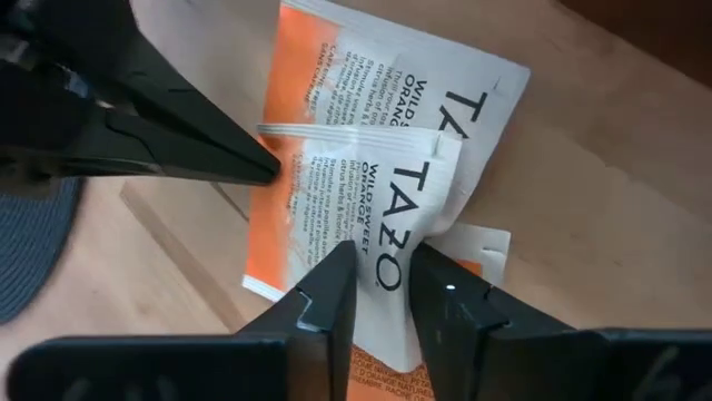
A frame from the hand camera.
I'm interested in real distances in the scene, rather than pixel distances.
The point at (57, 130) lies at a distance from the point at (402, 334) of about 0.11 metres.
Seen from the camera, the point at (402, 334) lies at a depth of 0.10 metres.
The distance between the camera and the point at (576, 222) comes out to 0.09 metres.
